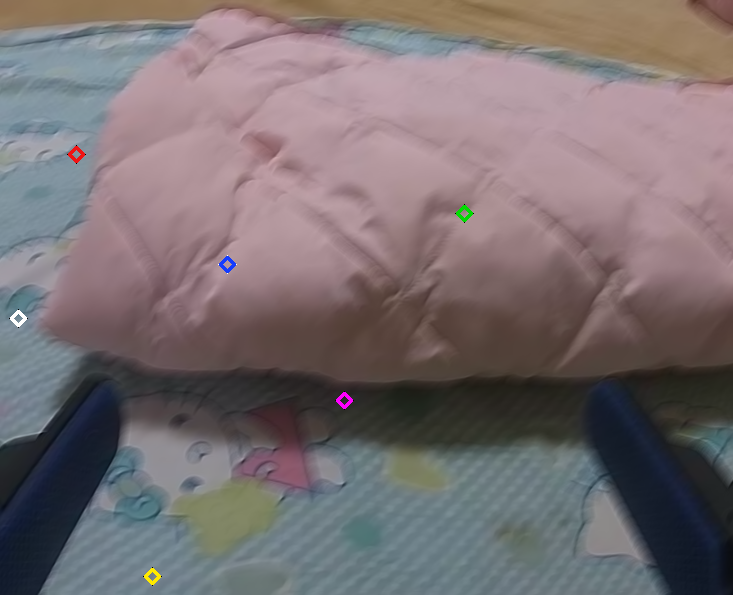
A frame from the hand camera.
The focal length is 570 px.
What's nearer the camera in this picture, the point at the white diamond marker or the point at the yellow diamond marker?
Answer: The point at the yellow diamond marker
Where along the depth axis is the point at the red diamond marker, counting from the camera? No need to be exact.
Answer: 16 inches
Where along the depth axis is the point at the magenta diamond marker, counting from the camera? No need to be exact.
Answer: 11 inches
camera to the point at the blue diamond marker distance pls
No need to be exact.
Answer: 9 inches
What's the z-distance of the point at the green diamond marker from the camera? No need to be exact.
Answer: 10 inches
